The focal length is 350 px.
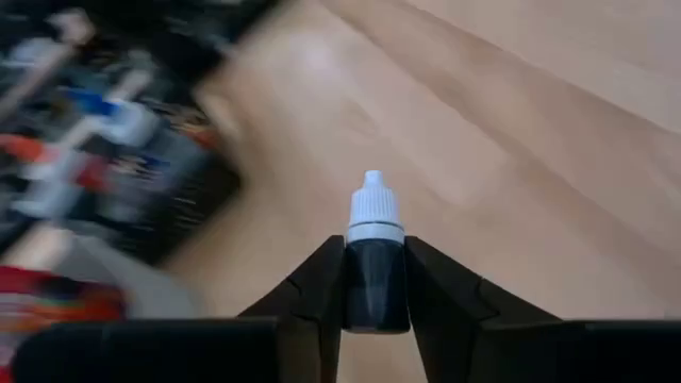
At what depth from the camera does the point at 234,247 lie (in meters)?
0.247

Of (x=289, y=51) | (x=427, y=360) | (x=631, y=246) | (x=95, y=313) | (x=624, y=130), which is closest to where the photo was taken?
(x=427, y=360)

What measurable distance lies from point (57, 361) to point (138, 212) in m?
0.248

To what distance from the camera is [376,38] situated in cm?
28.5

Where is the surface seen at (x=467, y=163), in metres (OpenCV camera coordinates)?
(0.070, -0.018, 0.193)

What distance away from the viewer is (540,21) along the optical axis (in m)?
0.215

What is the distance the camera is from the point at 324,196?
0.230m

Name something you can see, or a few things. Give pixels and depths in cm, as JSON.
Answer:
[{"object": "small dark dropper bottle", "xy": [374, 259], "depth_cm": 9.5}]

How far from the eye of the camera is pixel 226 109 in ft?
1.136

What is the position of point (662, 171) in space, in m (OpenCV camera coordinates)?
(0.138, -0.010, 0.147)

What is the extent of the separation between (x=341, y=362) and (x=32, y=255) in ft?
1.400

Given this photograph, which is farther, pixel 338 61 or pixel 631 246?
pixel 338 61

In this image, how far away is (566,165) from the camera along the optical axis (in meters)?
0.167

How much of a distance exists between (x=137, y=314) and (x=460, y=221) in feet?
0.600

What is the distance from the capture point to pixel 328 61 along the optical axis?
0.994 feet

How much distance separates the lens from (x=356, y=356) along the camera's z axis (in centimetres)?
17.0

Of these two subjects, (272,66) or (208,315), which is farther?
(272,66)
